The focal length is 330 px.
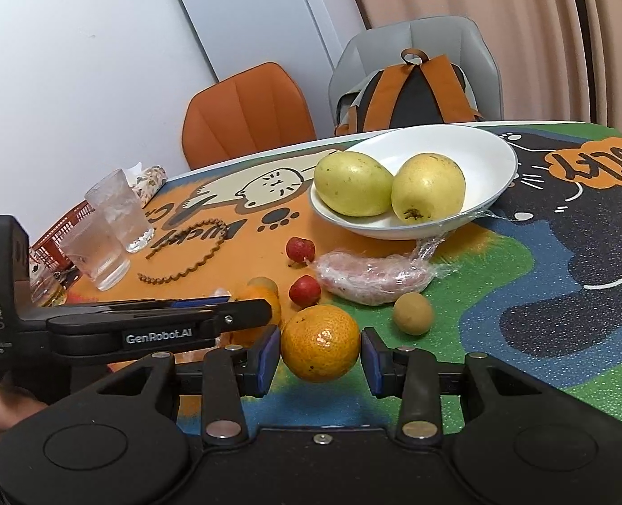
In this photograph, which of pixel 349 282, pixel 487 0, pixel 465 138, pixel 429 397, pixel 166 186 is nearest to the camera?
pixel 429 397

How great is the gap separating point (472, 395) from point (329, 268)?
0.647 ft

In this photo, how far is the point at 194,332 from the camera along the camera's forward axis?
0.158 meters

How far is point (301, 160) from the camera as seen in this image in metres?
0.537

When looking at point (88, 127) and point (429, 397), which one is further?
point (88, 127)

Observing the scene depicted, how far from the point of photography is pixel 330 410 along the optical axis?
0.190m

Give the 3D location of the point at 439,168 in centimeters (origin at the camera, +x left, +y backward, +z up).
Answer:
(-10.0, -24.0, 6.5)

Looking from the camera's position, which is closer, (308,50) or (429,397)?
(429,397)

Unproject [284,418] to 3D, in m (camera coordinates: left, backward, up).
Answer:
(0.018, -0.196, -0.106)

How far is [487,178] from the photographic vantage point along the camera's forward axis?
28.1cm

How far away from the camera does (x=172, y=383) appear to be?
3.27 inches

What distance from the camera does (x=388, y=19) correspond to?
120.4cm

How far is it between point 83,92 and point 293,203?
2.913 ft

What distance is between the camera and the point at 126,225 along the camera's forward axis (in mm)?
474

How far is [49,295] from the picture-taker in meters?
0.457

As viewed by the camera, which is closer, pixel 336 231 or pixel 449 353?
pixel 449 353

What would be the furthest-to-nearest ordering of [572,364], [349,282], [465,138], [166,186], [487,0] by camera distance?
[487,0], [166,186], [465,138], [349,282], [572,364]

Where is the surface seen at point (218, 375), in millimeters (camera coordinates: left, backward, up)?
(24, -80, -32)

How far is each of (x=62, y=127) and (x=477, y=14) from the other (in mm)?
1591

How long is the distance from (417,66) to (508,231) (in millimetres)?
625

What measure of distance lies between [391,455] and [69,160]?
106.5 cm

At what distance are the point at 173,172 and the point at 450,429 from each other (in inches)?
46.71

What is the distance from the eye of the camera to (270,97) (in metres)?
1.079
